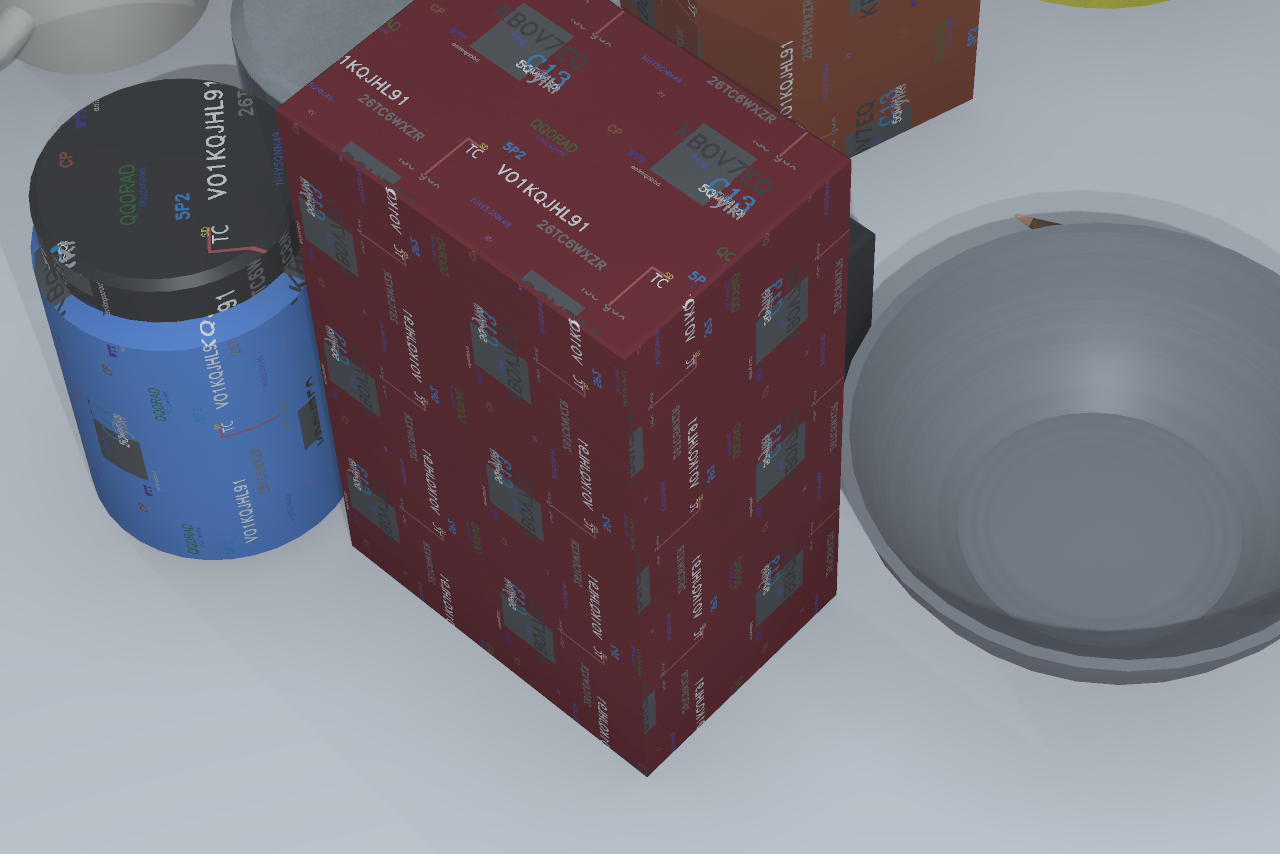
Query: distance the box near column 579, row 348 and pixel column 821, row 588
Result: 160 mm
Query: Distance, the jar near column 185, row 318 to the bowl near column 1079, row 450?
Result: 231 mm
Query: How far is pixel column 419, row 390 located from pixel column 1200, row 291?
Result: 210 mm
Query: How far is the box near column 579, row 348 from me, looking through this camera?
Result: 666 mm
Query: Any idea how far pixel column 312, row 67 is from pixel column 874, row 837?
Result: 256 mm
Query: how far away is pixel column 140, row 487 from pixel column 848, row 342
Result: 179 mm
Query: What is the distance between the camera and the bowl near column 1079, row 450?
Result: 834 mm
